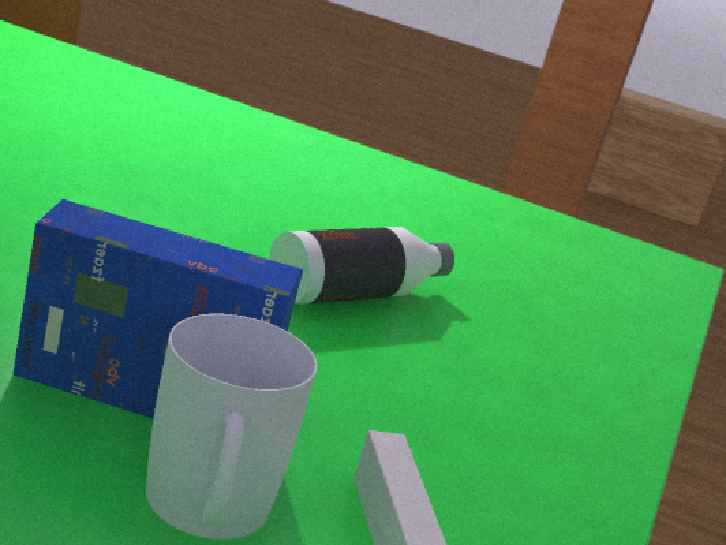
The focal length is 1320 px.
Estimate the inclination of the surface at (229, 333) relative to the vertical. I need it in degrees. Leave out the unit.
0

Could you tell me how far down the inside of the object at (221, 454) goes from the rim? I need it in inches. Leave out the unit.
4.2

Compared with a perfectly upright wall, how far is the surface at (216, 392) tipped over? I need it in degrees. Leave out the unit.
0

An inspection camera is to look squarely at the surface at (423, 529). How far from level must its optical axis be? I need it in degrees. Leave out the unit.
90

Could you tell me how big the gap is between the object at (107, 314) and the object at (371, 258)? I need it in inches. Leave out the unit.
6.5

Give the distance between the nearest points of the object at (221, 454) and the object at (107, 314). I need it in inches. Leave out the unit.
1.1

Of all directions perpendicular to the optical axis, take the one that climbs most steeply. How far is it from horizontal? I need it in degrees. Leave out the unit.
67

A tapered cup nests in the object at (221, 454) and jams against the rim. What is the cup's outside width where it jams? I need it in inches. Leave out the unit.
3.4

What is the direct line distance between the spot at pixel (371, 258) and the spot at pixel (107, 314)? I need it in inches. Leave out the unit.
11.9

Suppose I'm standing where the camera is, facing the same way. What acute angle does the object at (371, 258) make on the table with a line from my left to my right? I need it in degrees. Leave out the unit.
35

